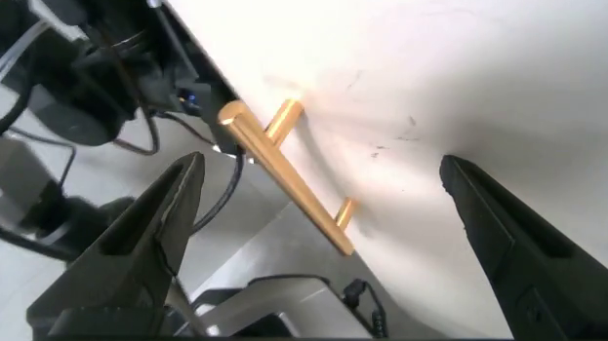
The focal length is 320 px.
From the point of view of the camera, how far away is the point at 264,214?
3.067 feet

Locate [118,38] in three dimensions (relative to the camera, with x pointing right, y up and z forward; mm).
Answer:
(-135, 96, 229)

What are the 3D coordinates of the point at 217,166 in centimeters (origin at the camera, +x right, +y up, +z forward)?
(-21.2, 1.1, 77.9)

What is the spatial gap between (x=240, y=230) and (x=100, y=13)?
2.455ft

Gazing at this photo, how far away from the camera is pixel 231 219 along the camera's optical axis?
875 mm

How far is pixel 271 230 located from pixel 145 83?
71.7 centimetres

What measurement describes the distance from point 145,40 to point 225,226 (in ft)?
2.285

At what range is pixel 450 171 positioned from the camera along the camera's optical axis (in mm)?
120

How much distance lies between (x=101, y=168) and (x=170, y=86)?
0.482 meters

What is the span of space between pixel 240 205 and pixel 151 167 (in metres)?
0.260

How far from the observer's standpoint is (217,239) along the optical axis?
88.0 cm

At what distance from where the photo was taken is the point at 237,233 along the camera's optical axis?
91.0 cm

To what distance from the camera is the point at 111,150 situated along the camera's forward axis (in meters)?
0.627

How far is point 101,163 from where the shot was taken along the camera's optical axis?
62.7 cm

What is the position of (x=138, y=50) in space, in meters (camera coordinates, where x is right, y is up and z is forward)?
(-0.124, 0.090, 0.235)

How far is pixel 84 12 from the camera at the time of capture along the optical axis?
0.702 ft

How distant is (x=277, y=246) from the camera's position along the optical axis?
0.895 metres
